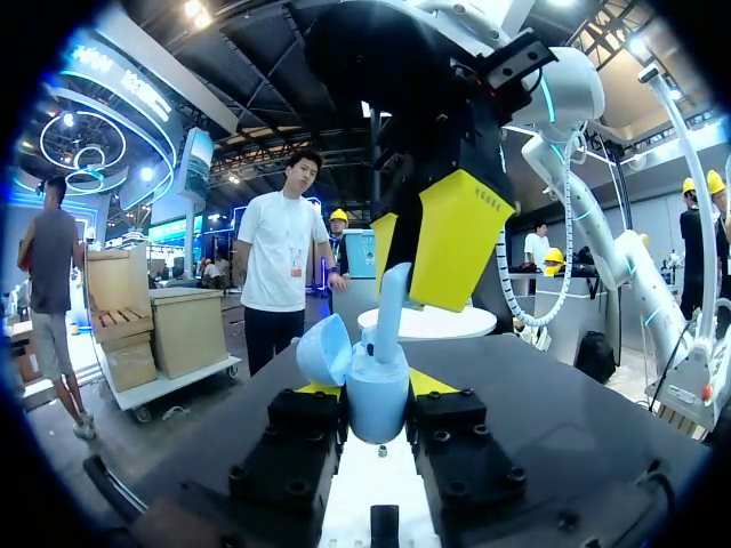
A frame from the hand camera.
Q: How far are the spot at [243, 190] and the earbud case located at [376, 404] from each other in cm?
A: 727cm
Q: Roughly how far is the spot at [337, 401] from the spot at [281, 470] in the actual scene in cm?
A: 4cm
Q: Now determine: the spot at [281, 470] or the earbud case located at [376, 404], which is farther from the camera?
A: the earbud case located at [376, 404]
Q: Kindly provide the distance between the spot at [304, 257] and the spot at [522, 301]. I need it in cm.
A: 206cm
Q: From the camera's point of view, which is nearer: the spot at [522, 301] or the spot at [548, 296]?
A: the spot at [548, 296]
Q: How much greater is the camera distance to the spot at [243, 190] than to the spot at [304, 257] in cm?
A: 453cm
